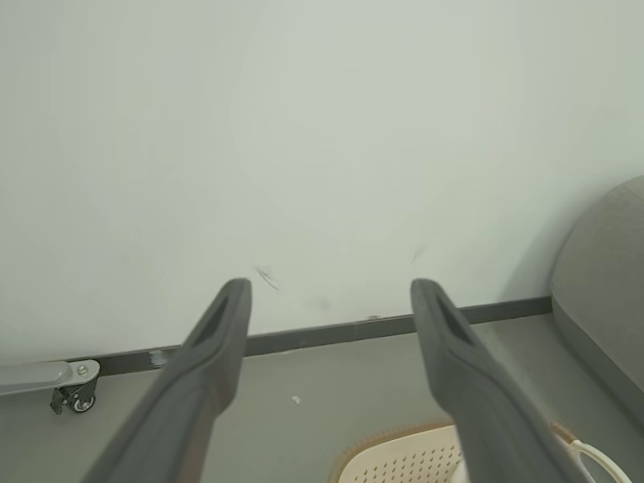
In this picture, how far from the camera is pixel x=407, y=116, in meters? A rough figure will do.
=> 0.55 m
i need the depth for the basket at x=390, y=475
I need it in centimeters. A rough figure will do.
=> 47 cm
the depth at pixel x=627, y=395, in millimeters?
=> 596 mm
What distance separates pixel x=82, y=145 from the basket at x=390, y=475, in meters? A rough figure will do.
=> 0.54 m
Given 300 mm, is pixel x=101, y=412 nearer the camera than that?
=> No
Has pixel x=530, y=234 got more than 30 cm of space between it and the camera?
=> Yes
